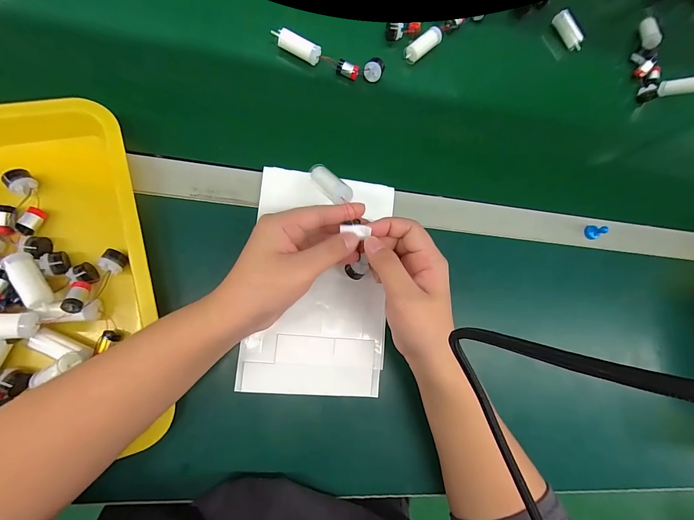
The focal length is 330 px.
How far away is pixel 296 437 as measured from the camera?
1.141 ft

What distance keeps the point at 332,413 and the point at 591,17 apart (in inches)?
35.41

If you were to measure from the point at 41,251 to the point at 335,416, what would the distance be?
32.4 cm

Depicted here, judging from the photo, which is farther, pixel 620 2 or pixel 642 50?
pixel 620 2

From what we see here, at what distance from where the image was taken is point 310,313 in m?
0.357

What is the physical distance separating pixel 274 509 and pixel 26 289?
0.289 metres

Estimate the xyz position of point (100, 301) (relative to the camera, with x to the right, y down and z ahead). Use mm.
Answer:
(-235, 40, 319)

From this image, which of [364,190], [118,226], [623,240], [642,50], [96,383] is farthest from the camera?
[642,50]

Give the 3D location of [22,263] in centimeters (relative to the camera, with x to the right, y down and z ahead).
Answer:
(-28.2, 0.3, 29.0)

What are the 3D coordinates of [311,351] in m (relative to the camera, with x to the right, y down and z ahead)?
(-0.038, 0.098, 0.355)

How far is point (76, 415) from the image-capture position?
233 millimetres

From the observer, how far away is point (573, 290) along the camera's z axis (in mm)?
437

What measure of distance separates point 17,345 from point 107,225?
0.130m

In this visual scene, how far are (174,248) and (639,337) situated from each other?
0.582 metres

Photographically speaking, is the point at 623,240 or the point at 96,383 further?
the point at 623,240

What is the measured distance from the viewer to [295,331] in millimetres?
355

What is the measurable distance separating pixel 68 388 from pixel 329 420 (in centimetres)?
22.9

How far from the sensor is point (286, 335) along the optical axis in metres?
0.353

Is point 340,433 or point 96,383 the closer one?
point 96,383

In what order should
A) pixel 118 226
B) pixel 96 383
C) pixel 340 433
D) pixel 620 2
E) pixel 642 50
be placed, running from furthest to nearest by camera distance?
pixel 620 2
pixel 642 50
pixel 340 433
pixel 118 226
pixel 96 383

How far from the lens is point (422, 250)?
297 millimetres

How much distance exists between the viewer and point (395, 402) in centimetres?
35.8

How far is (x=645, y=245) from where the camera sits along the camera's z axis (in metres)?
0.428
